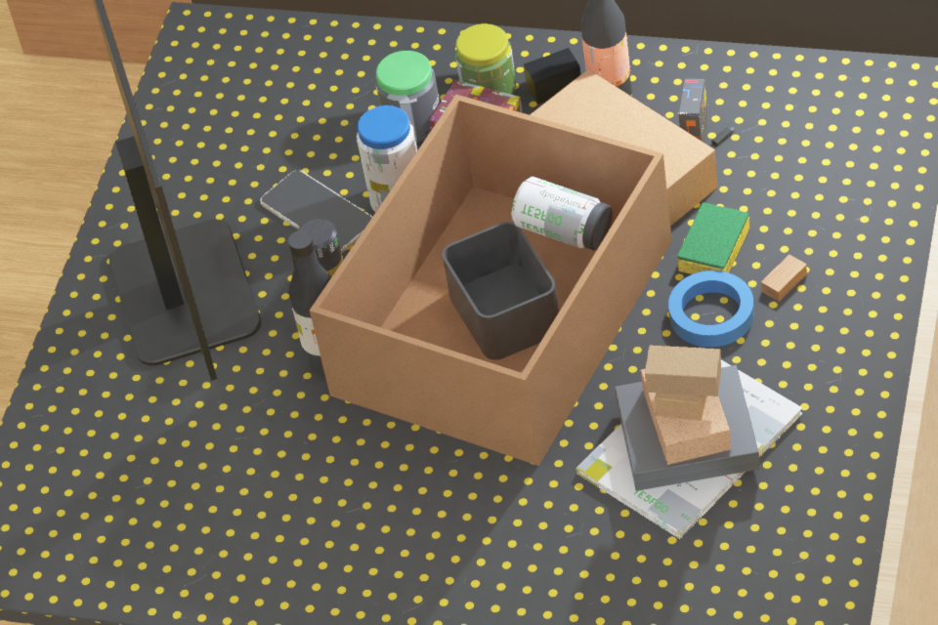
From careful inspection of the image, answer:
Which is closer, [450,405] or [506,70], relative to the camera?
[450,405]

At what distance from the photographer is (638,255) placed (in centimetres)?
368.9

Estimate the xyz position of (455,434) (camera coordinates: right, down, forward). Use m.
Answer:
(-0.017, 0.153, 3.615)

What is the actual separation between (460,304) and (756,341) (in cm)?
38.4

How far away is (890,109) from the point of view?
12.802 ft

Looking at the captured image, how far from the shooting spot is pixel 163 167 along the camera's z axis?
157.14 inches

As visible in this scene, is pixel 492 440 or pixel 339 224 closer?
pixel 492 440

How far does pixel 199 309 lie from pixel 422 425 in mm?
370

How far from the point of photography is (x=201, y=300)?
380.9 cm

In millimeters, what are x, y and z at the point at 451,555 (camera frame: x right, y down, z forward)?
(-21, 296, 3505)

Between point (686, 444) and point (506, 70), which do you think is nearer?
point (686, 444)

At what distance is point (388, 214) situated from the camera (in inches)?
144.52

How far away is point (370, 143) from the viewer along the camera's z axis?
376.7 centimetres

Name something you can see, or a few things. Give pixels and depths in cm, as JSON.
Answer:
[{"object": "jar", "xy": [561, 214], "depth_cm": 366.5}, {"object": "block", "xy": [550, 74], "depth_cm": 395.9}]

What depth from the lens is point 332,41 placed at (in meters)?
4.12

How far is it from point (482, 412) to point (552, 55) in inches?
25.83

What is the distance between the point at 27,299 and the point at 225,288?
1.05m

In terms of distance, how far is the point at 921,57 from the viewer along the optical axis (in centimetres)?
396.0
